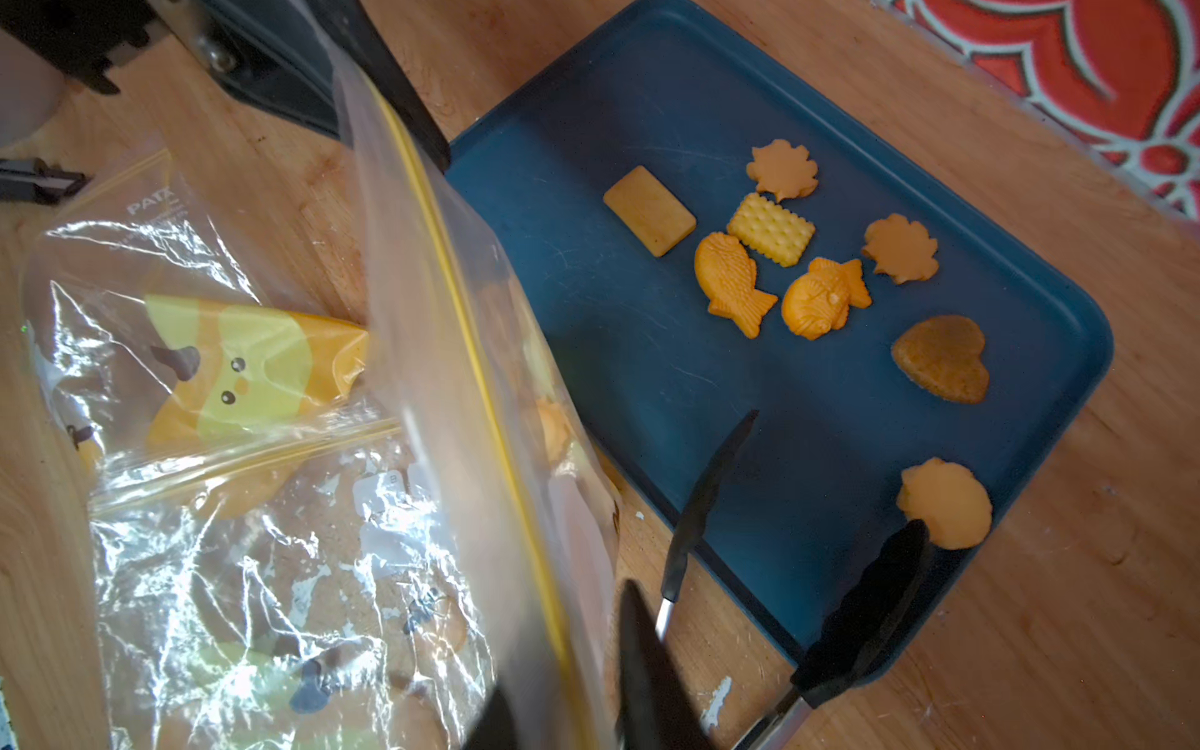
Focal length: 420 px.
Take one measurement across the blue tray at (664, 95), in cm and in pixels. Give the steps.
Real size ≈ 27.0 cm
Edges: (600, 440), (915, 165)
Size in pixels = √((915 − 600)² + (440 − 165)²) = 418 px
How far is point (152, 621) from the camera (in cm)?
20.7
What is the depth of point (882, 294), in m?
0.263
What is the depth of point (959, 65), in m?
0.320
